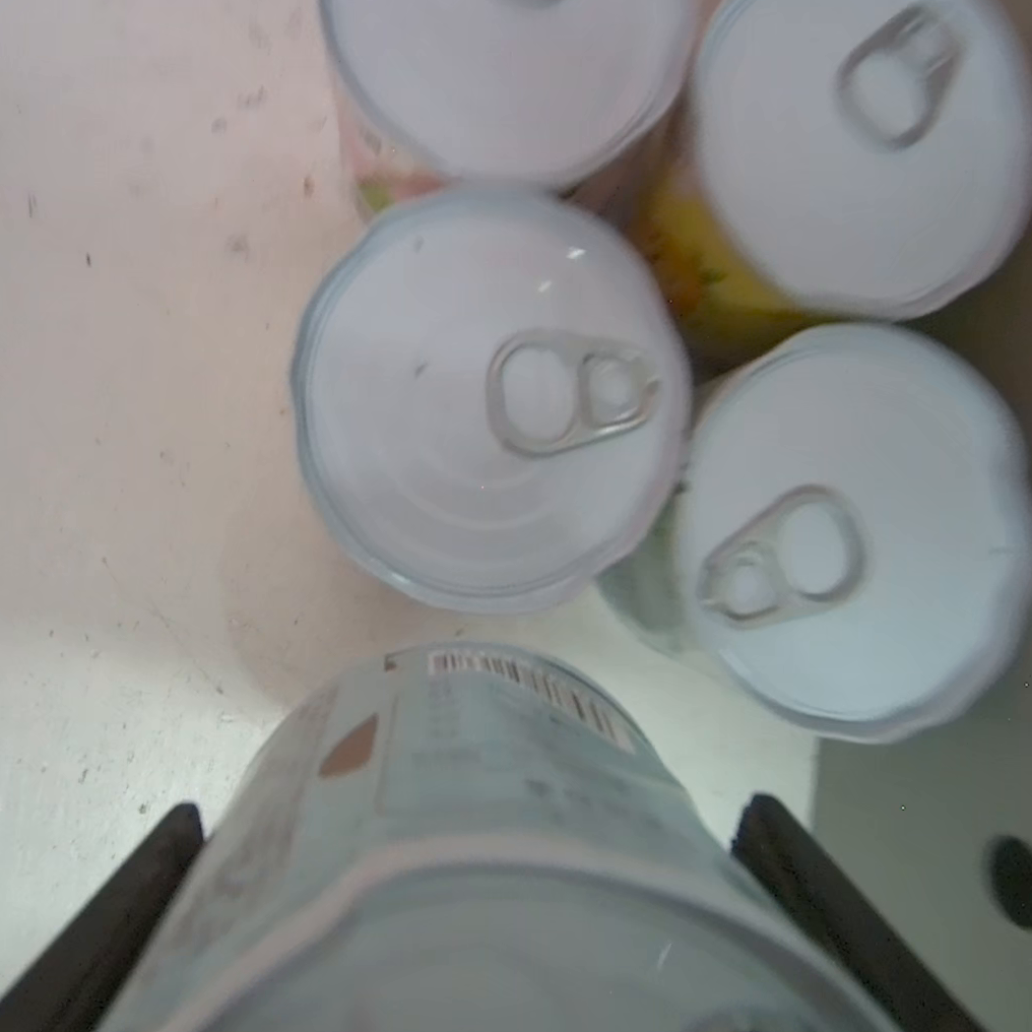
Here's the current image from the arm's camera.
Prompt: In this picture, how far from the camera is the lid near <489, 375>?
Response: 12.7 centimeters

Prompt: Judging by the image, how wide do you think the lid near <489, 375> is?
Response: 7.3 centimeters

